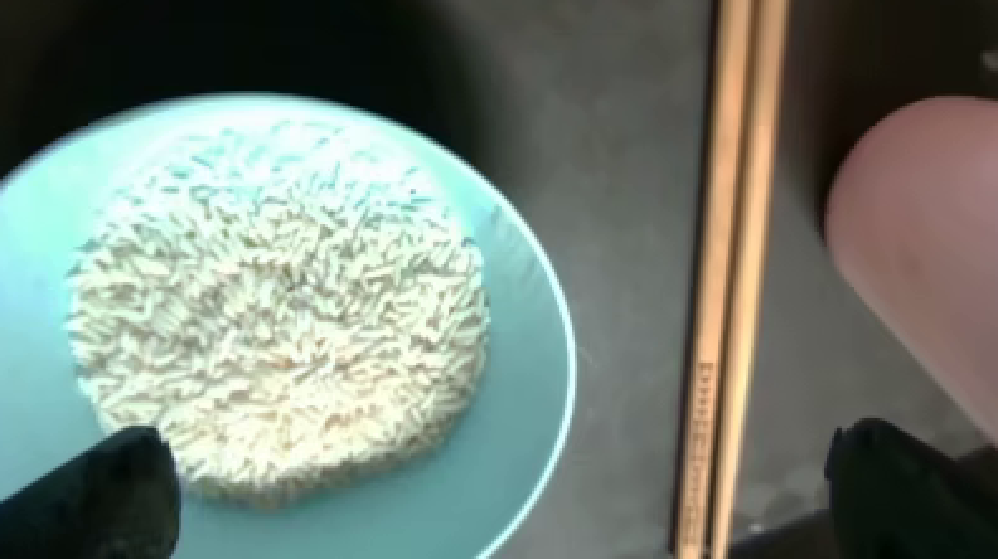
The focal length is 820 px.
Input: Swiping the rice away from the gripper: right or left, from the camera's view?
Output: left
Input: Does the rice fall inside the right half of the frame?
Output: no
